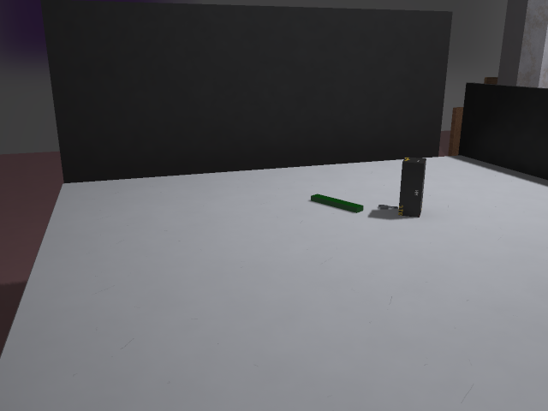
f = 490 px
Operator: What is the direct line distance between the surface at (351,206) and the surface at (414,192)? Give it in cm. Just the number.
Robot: 12.5
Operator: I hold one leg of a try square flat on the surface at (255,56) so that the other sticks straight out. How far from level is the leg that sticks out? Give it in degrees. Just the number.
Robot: 0
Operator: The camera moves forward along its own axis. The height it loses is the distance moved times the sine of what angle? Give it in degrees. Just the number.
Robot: 17
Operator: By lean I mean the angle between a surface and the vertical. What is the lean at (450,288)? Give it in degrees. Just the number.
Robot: 90
